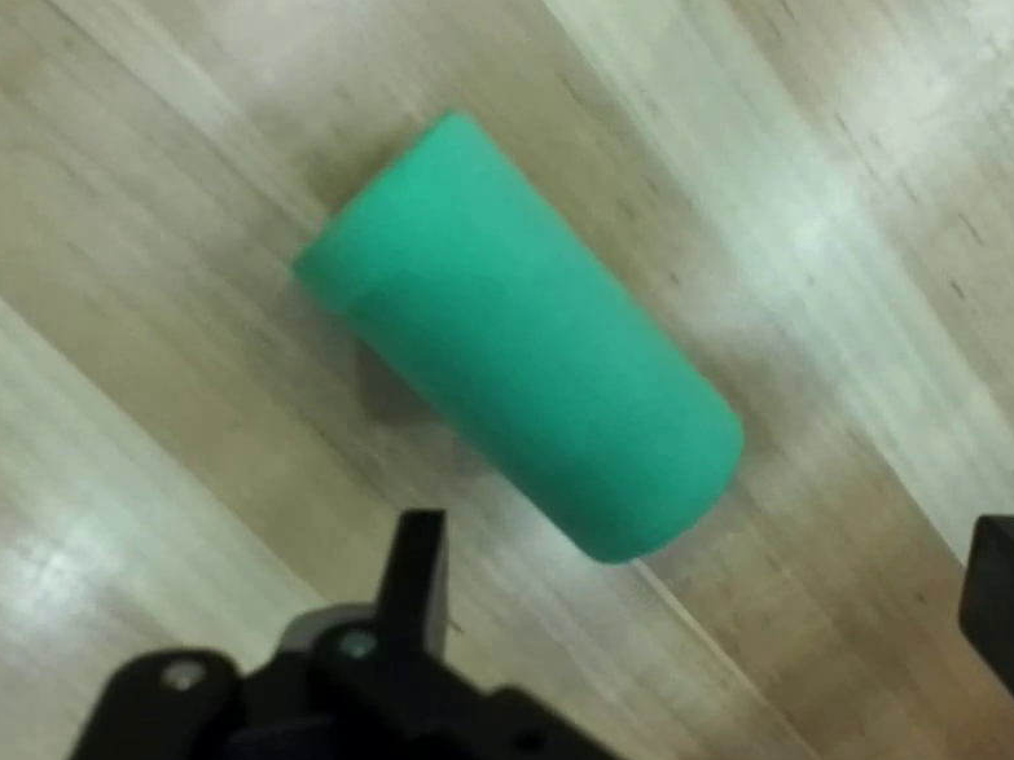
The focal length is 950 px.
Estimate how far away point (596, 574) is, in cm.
20.0
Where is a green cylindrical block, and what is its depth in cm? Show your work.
Location: (456, 271)
Opposite edges: (370, 185), (701, 515)
Size in the image = √((701 − 370)² + (515 − 185)²) = 467 px
True size ≈ 7.6 cm
Distance from the camera = focal length × true size / size in the image = 950 × 7.6 / 467 = 15.5 cm
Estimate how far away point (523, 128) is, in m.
0.173
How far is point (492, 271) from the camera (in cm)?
14.5
